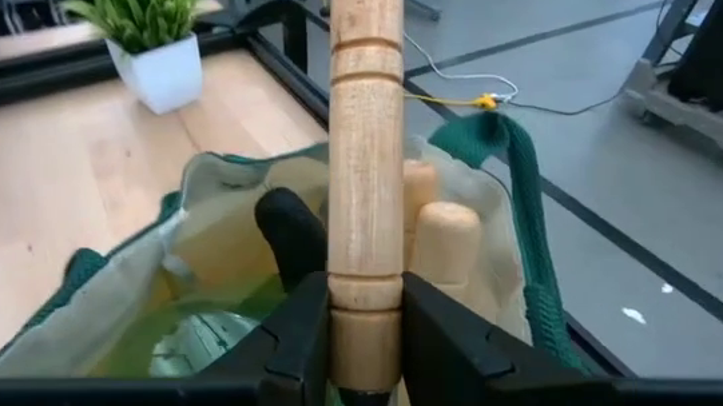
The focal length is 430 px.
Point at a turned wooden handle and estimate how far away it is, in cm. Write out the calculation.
Pixel: (365, 107)
Edge pixels: (330, 181), (401, 181)
Apparent size = 401 - 330 = 71 px
Real size ≈ 1.5 cm
Depth = focal length × real size / apparent size = 430 × 1.5 / 71 = 9.1 cm
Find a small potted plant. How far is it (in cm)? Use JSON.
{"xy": [140, 10], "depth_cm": 36.3}
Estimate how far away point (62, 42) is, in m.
0.545
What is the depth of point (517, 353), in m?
0.064
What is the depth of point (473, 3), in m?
2.940
